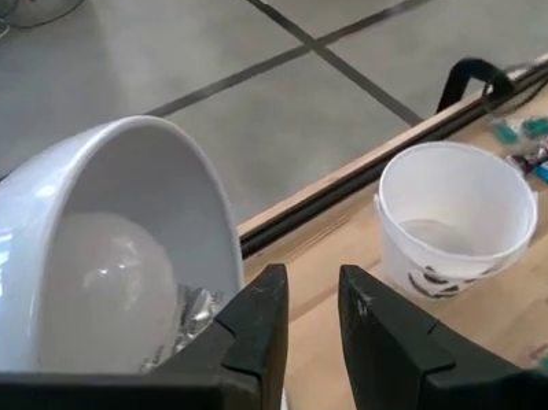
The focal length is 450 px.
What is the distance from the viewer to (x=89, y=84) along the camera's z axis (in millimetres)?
2249

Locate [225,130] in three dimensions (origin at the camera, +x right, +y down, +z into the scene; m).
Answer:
(-0.215, -0.330, 1.992)

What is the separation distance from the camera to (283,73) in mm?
2241

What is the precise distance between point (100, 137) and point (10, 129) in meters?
2.286

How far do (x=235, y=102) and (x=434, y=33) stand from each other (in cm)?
118.5

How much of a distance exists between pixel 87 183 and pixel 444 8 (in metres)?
2.870

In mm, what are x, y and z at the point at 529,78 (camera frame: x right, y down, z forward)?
(406, -201, 701)

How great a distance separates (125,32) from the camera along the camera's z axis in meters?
2.541

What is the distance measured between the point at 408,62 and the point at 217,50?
3.290 ft

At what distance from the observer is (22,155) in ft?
6.375

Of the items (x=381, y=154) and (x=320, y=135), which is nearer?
(x=381, y=154)

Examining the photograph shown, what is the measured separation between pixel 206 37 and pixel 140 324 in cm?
253.4

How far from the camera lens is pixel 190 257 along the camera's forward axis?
8.38 inches

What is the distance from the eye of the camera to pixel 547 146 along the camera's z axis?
615 millimetres

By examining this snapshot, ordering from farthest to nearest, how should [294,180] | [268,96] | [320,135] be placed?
[268,96] > [320,135] > [294,180]

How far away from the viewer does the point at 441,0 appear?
262.7 centimetres

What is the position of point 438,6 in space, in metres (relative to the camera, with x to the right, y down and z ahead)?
(0.964, -1.165, 2.595)

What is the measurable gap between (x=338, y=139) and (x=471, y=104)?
1263 mm

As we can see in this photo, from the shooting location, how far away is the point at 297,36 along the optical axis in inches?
96.15

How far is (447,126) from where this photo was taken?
64.1 centimetres

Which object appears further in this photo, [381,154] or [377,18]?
[377,18]

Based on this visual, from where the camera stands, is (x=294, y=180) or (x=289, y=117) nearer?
(x=294, y=180)

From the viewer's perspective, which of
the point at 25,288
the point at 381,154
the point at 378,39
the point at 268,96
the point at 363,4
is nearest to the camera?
the point at 25,288
